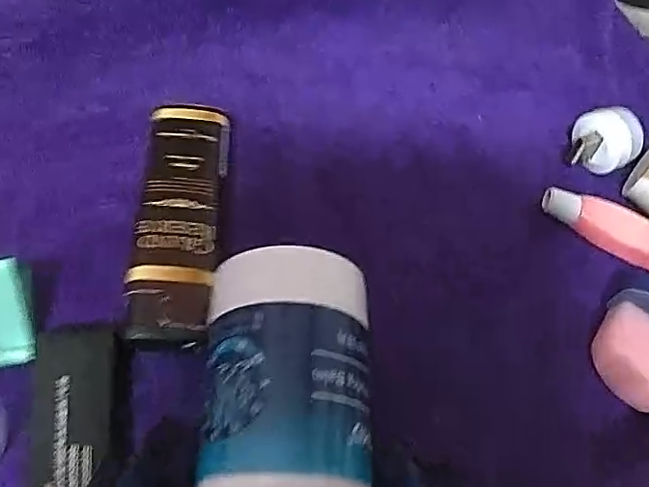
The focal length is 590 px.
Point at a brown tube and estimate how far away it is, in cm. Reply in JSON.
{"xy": [180, 222], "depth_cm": 15.2}
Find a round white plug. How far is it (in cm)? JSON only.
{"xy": [605, 140], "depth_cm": 18.5}
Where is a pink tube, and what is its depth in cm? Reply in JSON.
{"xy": [638, 242], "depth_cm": 17.5}
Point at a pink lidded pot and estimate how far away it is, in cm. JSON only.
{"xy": [643, 358], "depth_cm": 14.7}
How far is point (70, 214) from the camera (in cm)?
16.0
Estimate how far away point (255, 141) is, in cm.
18.1
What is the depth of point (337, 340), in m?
0.118
